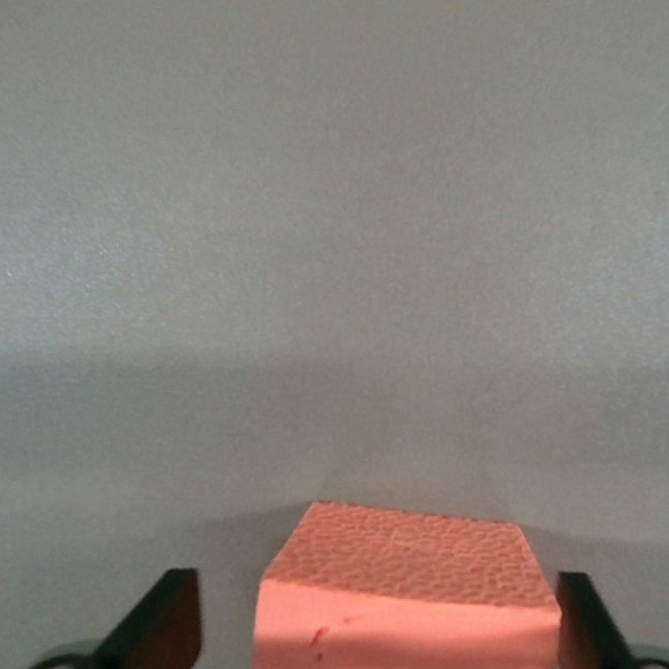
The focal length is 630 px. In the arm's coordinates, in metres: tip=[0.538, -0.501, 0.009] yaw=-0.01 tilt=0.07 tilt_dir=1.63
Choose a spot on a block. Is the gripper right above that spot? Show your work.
Block: pixel (406, 637)
Where the gripper would land: (377, 610)
Error right in the picture ≈ 0.009 m
Error up in the picture ≈ 0.013 m (as if seen from straight overhead; perspective puts the point's pixel below the landing spot)
Picture right, in the arm's axes = (cos(yaw), sin(yaw)) = (cos(-0.01), sin(-0.01)) = (1.000, -0.010)
Picture up, in the arm's axes = (-sin(yaw), cos(yaw)) = (0.010, 1.000)
Move = error right × picture right + error up × picture up = 0.009 × (1.000, -0.010) + 0.013 × (0.010, 1.000) = (0.009, 0.013) m
Target = tip + move = (0.538, -0.501) + (0.009, 0.013) = (0.547, -0.488) m
Distance to move = √(0.009² + 0.013²) = 0.016 m
Lined up (within 0.02 m)? 0.016 < 0.02, so yes
